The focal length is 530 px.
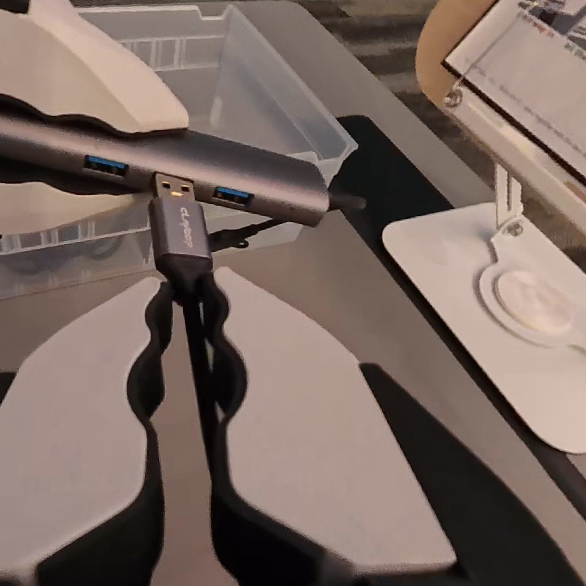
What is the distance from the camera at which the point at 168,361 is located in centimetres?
34.9

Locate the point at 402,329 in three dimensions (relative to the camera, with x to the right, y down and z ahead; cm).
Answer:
(7.7, 2.9, 43.2)

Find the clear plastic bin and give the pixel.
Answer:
[274,99]

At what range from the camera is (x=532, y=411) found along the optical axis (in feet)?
1.347

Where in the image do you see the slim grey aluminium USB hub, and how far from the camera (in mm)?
[150, 154], 155 mm

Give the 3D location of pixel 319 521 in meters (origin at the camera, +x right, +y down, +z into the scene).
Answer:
(0.003, 0.030, 0.070)

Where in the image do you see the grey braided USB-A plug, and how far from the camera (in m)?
(177,223), 0.146 m

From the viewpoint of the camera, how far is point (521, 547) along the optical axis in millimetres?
72

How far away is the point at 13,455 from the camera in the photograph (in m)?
0.071

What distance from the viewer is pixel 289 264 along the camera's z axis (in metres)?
0.442

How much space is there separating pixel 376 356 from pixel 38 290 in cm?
24.8

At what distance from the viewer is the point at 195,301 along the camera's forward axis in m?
0.138

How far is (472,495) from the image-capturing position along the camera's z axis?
0.255 feet

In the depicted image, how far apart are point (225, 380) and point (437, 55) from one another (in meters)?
0.378

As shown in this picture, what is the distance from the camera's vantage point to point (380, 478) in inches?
3.08
